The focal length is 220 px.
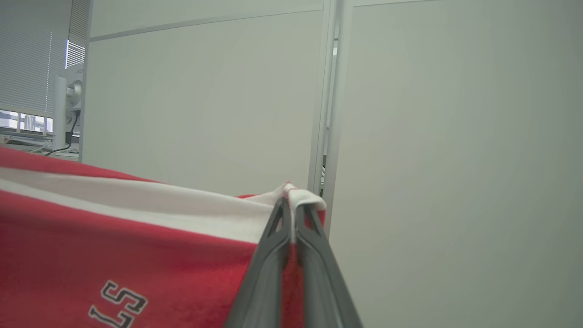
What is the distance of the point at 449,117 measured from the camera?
53.0 cm

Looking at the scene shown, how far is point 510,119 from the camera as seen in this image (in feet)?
1.601

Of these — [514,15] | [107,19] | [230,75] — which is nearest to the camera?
[514,15]

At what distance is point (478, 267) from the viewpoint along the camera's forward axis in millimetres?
520

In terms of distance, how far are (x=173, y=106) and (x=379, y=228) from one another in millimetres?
777

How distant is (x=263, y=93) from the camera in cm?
68.5

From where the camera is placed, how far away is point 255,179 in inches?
27.51

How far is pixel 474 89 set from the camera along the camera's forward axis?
509mm

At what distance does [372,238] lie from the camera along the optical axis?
0.596 metres

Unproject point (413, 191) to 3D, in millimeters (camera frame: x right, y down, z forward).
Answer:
(307, 23, 563)

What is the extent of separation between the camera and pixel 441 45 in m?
0.530

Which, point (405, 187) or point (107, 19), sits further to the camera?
point (107, 19)

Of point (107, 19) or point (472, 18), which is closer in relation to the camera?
point (472, 18)

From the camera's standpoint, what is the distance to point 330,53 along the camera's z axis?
0.620 meters

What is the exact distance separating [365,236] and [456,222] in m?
0.216

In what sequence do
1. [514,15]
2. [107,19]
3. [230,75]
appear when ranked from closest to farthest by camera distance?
1. [514,15]
2. [230,75]
3. [107,19]

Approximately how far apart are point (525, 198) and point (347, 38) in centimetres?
57.8

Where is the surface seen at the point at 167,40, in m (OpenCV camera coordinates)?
(-0.438, -0.501, 0.780)

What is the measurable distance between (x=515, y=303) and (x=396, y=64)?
637 mm

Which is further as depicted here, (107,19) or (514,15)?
(107,19)

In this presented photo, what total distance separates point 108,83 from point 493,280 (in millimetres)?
1416

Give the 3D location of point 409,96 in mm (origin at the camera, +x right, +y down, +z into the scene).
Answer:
(295, -213, 557)

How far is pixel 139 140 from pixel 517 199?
115.3 cm
